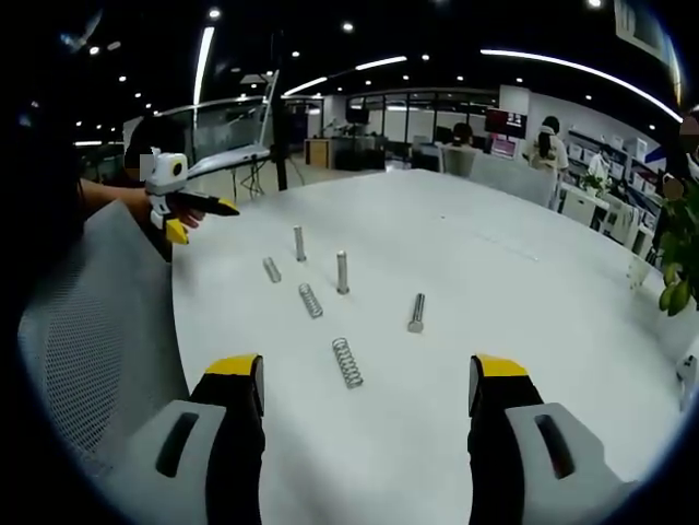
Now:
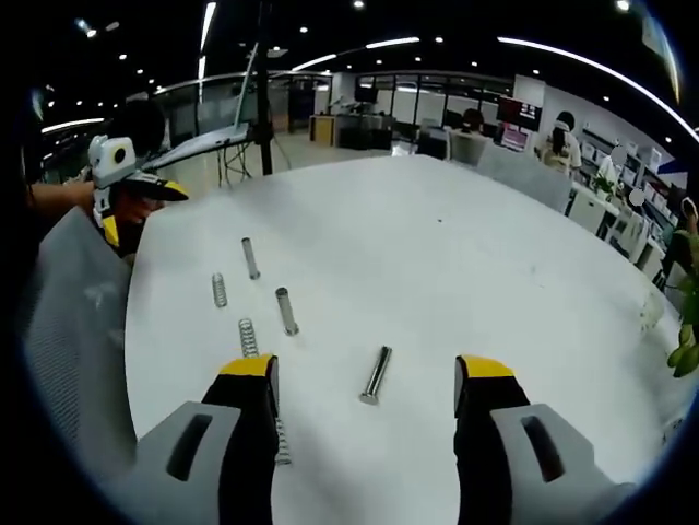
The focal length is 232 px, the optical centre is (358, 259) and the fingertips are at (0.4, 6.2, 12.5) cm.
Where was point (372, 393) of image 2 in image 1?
[418, 320]
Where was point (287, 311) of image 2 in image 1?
[344, 273]
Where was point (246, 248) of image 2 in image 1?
[297, 236]
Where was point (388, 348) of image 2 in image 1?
[422, 294]
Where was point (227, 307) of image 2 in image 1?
[282, 282]
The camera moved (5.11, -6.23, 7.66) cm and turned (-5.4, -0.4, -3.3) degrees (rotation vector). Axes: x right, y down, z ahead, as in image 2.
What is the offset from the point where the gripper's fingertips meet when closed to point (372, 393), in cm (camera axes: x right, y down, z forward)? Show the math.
Same point in image 1: (418, 320)
Lens distortion: too large to triangulate
Depth ≈ 17.6 cm
Right of the camera ≈ 1.3 cm
Down from the camera ≈ 11.5 cm
Offset = (right, down, depth) − fingertips = (1.3, 11.5, 17.6) − (0.4, 6.2, 12.5) = (0.9, 5.3, 5.1) cm
Between the fingers? no
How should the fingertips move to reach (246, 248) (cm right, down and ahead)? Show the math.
Same point in image 1: (297, 236)
Lens distortion: too large to triangulate
Depth ≈ 25.8 cm
Right of the camera ≈ -13.6 cm
Down from the camera ≈ -1.3 cm
Offset = (right, down, depth) − fingertips = (-13.6, -1.3, 25.8) − (0.4, 6.2, 12.5) = (-14.0, -7.5, 13.3) cm
Between the fingers? no
